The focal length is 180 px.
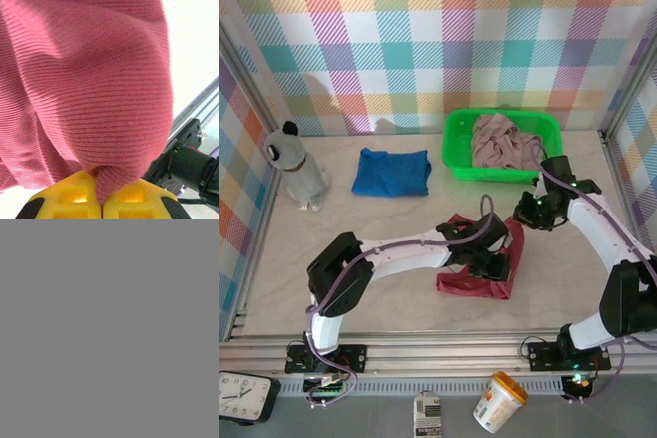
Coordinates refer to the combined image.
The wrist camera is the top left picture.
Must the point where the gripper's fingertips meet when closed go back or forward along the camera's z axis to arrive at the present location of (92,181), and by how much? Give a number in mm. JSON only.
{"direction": "back", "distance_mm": 18}

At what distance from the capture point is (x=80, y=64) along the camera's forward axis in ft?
0.27

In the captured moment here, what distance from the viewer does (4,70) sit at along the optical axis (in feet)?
0.37

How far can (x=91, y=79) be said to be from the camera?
76 mm

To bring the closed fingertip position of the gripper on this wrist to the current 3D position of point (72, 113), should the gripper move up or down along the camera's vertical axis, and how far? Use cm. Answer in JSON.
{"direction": "up", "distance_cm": 3.4}

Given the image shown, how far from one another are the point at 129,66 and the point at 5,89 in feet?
0.29

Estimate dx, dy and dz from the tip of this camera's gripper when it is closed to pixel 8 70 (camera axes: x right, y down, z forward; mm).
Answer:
(-62, -61, 21)

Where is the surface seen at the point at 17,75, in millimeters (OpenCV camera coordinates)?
(-61, -23, 115)

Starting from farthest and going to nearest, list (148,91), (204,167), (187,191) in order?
(187,191)
(204,167)
(148,91)

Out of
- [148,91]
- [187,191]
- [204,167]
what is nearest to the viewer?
[148,91]

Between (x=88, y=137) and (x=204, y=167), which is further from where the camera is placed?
(x=204, y=167)

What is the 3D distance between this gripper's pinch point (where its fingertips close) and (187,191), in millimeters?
377

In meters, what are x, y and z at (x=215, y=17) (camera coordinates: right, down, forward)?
(0.206, -0.180, 0.358)

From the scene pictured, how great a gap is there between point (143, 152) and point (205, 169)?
0.25m

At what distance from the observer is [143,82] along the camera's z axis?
2.77 inches

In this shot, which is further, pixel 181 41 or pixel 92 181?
pixel 181 41

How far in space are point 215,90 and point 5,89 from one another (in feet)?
1.43

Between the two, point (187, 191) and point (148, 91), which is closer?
point (148, 91)

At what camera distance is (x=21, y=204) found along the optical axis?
6.72 inches

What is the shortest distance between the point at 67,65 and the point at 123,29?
30mm

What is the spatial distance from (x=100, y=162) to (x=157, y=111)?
30mm

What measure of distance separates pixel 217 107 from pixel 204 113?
0.227ft

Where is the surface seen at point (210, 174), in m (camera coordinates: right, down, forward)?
(0.147, 0.093, 0.264)

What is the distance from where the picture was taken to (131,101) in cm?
7.0

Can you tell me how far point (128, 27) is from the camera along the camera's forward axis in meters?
0.07

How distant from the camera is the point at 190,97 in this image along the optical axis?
35.2 centimetres

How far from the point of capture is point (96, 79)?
75 mm
